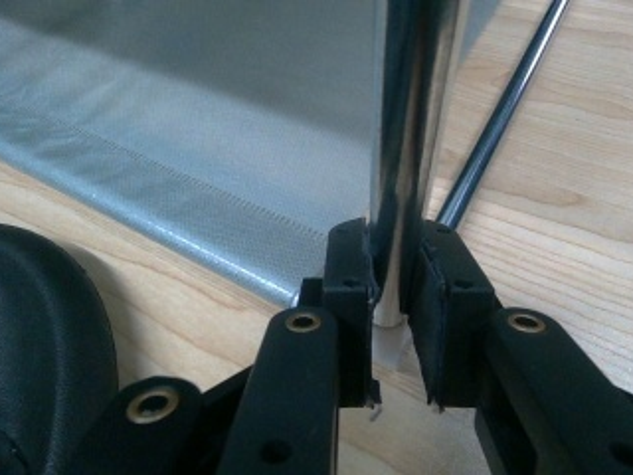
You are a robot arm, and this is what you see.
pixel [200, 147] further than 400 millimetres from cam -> Nope.
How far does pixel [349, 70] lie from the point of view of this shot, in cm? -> 20.8 centimetres.
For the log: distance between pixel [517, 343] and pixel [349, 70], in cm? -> 17.5 centimetres.
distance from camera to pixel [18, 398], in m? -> 0.111 metres.
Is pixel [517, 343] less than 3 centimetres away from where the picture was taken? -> Nope.
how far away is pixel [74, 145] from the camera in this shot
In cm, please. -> 19.1 centimetres.
